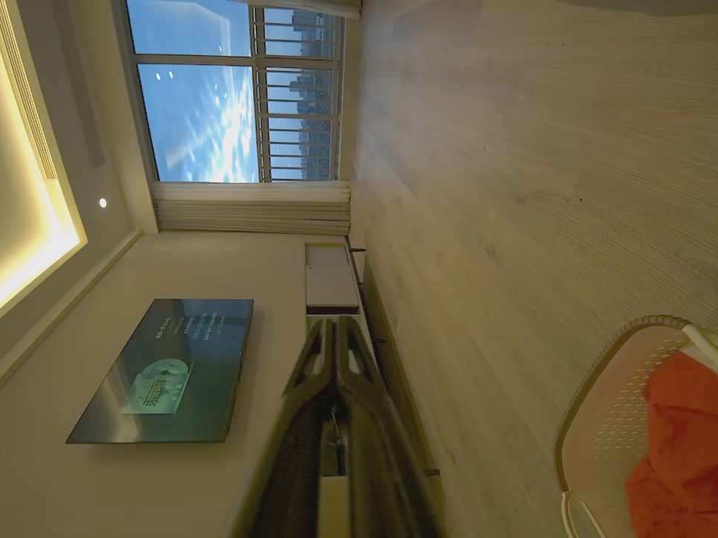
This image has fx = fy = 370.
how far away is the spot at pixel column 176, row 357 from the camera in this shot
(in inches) 83.8 in
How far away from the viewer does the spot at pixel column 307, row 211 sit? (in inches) 158.0 in
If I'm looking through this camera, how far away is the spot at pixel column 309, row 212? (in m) 4.022 m
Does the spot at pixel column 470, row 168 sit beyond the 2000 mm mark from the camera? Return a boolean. false
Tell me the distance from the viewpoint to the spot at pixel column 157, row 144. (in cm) 411.5 cm
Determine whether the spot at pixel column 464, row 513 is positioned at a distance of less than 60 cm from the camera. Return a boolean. false
